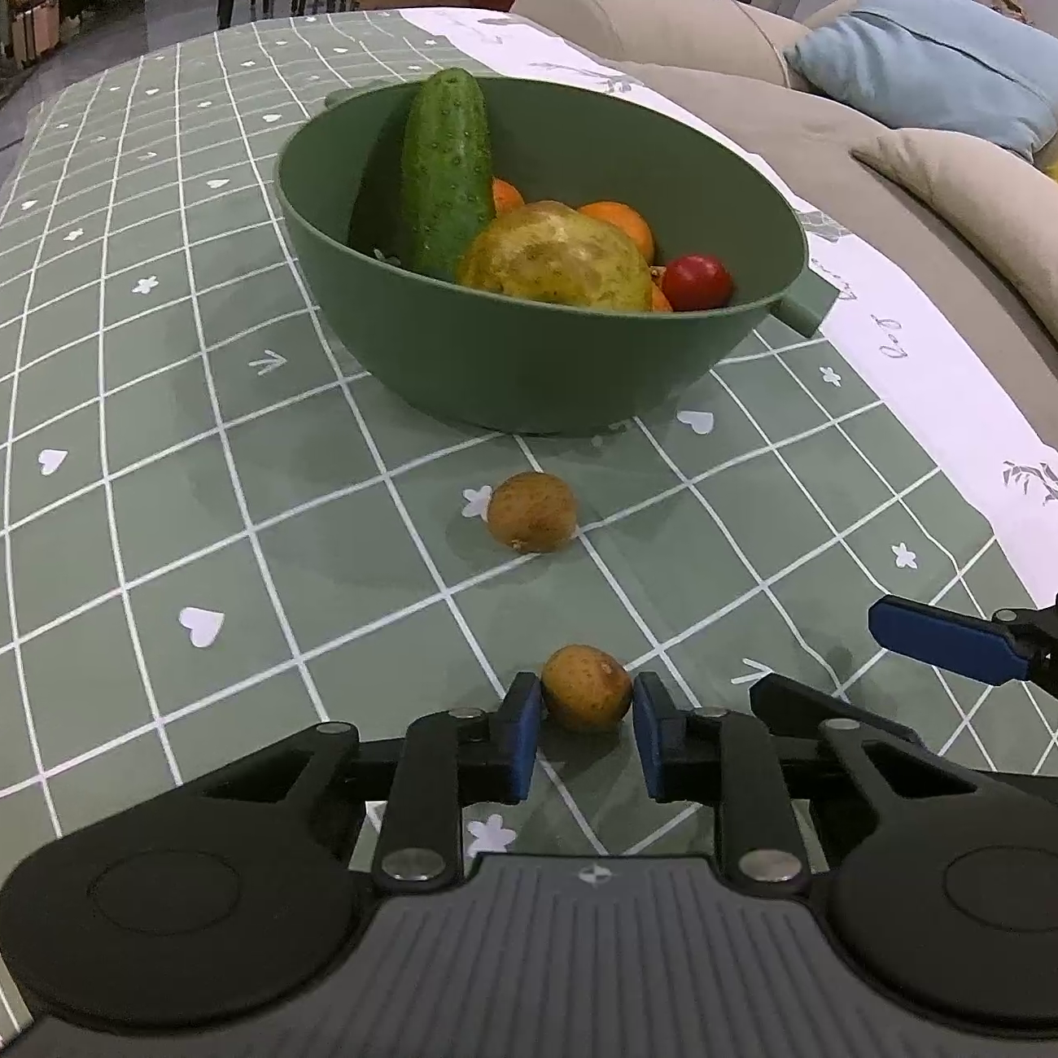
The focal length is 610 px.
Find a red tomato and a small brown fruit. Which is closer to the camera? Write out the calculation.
Red tomato: pixel (697, 281), depth ~ 22.7 cm
Small brown fruit: pixel (585, 688), depth ~ 14.7 cm
Depths: 14.7 < 22.7
Closer to the camera: small brown fruit
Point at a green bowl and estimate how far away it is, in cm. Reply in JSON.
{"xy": [526, 366], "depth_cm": 15.8}
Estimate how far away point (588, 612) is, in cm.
18.9
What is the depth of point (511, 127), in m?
0.243
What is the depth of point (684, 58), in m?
0.632
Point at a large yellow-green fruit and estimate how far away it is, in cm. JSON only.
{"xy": [557, 260], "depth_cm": 15.0}
